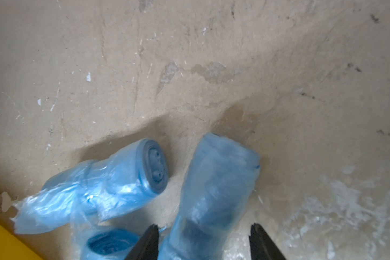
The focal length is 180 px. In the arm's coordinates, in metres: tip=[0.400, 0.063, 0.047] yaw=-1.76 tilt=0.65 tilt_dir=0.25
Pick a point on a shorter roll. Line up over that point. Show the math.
Shorter roll: at (106, 252)
Where the gripper would land: (206, 232)
Gap right in the picture ≈ -0.072 m
Gap up in the picture ≈ -0.023 m
Picture right, in the arm's axes = (cos(yaw), sin(yaw)) = (cos(-1.76), sin(-1.76)) = (-0.188, -0.982)
Picture up, in the arm's axes = (-sin(yaw), cos(yaw)) = (0.982, -0.188)
Move = gap right · picture right + gap up · picture up = -0.072 · (-0.188, -0.982) + (-0.023) · (0.982, -0.188) = (-0.009, 0.075) m
Goal = tip + move = (0.400, 0.063) + (-0.009, 0.075) = (0.391, 0.138) m
Length of the move = √((-0.009)² + 0.075²) = 0.076 m
Lined up before the move (within 0.02 m)? 0.076 ≥ 0.02, so no
